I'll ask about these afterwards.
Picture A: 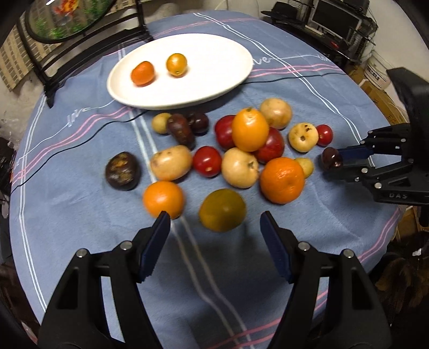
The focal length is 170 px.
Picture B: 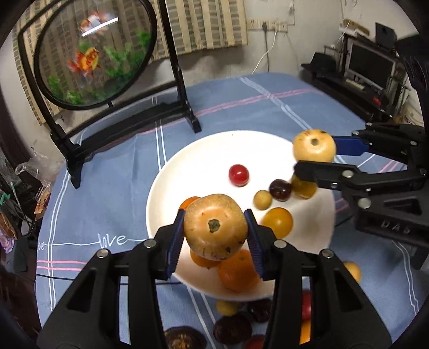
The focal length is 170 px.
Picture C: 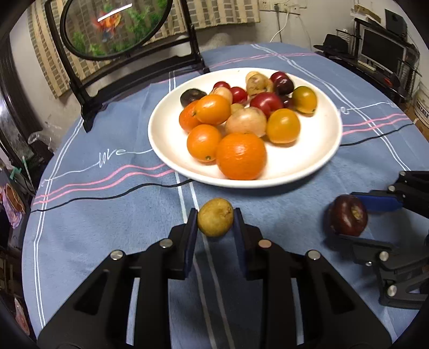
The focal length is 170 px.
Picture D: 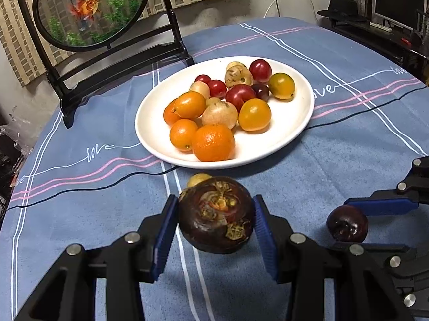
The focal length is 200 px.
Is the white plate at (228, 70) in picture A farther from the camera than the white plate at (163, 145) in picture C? Yes
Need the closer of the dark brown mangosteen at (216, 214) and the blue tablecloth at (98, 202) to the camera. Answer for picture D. The dark brown mangosteen
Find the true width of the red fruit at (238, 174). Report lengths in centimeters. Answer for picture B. 3.0 centimetres
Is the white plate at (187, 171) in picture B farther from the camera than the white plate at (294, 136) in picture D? Yes
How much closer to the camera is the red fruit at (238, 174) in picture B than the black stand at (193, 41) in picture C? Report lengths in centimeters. 9.6 centimetres
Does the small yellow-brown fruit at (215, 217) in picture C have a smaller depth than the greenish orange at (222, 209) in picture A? Yes
